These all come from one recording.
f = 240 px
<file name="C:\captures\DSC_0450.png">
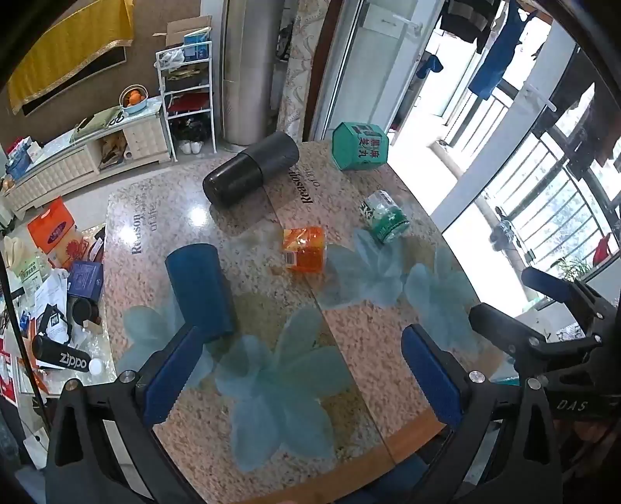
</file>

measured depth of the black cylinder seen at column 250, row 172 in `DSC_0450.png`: 0.361 m
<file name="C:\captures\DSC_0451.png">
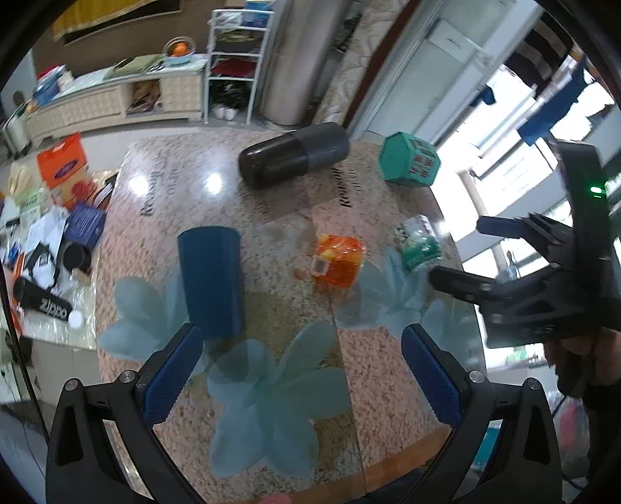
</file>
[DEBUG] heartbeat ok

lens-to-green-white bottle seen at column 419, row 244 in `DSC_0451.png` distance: 0.334 m
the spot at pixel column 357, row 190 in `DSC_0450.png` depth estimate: 0.469 m
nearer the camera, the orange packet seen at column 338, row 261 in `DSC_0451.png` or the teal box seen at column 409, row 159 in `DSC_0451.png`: the orange packet
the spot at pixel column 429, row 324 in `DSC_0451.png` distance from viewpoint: 0.348 m
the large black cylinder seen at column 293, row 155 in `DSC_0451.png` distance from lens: 0.316 m
